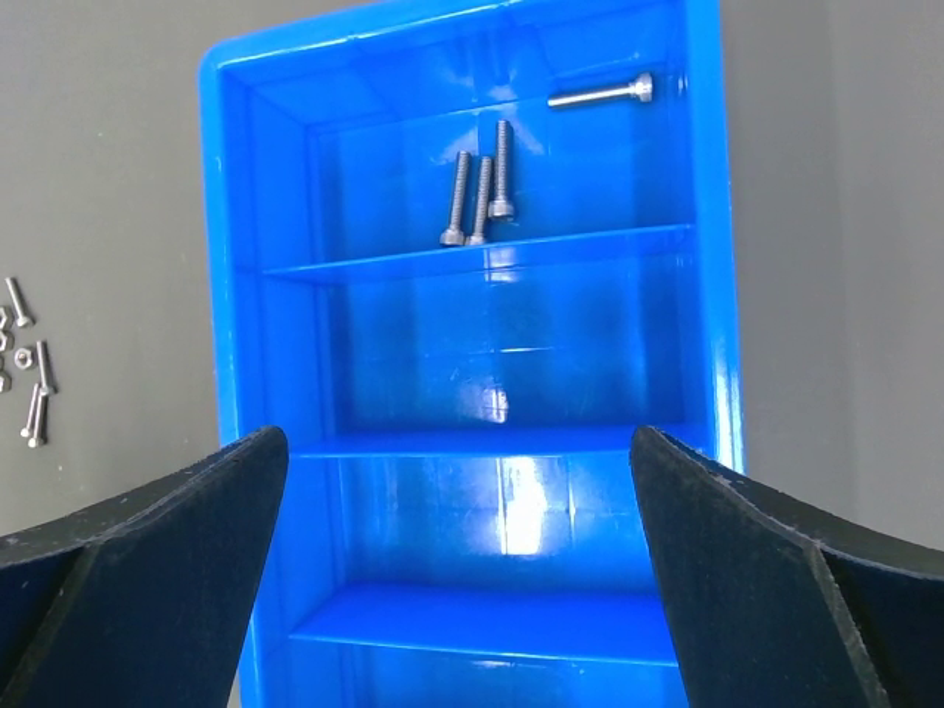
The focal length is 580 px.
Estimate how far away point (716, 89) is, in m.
0.19
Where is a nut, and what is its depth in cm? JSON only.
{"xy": [24, 360], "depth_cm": 37.3}
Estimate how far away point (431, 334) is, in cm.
29.7
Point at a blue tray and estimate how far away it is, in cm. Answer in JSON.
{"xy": [460, 394], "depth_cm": 29.5}
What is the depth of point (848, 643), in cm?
6.5
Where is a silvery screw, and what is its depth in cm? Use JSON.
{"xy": [463, 161], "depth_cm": 28.6}
